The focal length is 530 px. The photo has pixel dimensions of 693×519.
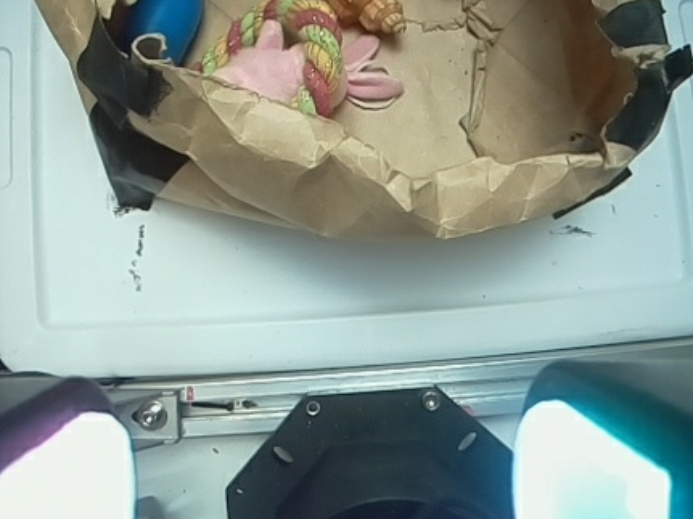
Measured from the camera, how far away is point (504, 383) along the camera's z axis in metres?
0.296

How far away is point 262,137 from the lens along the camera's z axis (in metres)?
0.181

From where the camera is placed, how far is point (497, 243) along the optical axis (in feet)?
0.970

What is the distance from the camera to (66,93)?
0.279 m

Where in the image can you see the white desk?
(346, 281)

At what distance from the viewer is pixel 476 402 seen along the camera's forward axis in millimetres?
294

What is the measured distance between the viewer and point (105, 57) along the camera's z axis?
17.9 centimetres

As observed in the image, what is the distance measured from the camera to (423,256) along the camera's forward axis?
0.292m
